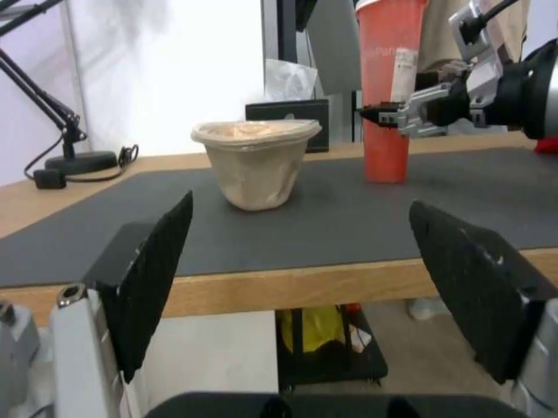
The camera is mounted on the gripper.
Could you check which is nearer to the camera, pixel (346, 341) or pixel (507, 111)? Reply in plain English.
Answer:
That would be pixel (507, 111).
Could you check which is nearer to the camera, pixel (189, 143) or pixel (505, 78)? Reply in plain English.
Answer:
That would be pixel (505, 78).
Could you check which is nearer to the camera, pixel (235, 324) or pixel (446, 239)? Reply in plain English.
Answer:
That would be pixel (446, 239).
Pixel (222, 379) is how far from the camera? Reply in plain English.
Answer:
Pixel (222, 379) sits about 1060 mm away.
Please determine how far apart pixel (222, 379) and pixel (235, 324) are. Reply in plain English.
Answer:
They're about 186 mm apart.
